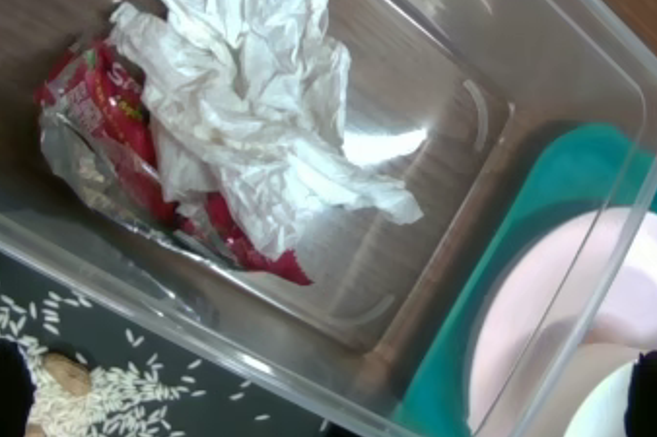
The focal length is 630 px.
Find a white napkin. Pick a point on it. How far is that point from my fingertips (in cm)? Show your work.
Where the fingertips would meet: pixel (323, 377), depth ≈ 9.5 cm
White napkin: pixel (243, 65), depth ≈ 26.6 cm
Forward = object depth - fingertip depth = 26.6 - 9.5 = 17.1 cm
Right of the fingertips ≈ -3.5 cm
Down from the fingertips ≈ -7.1 cm
Straight-line distance = √(forward² + right² + down²) = √(17.1² + (-3.5)² + (-7.1)²) = 18.8 cm
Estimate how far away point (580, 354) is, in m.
0.377
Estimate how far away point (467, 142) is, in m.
0.352
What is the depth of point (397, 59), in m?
0.331
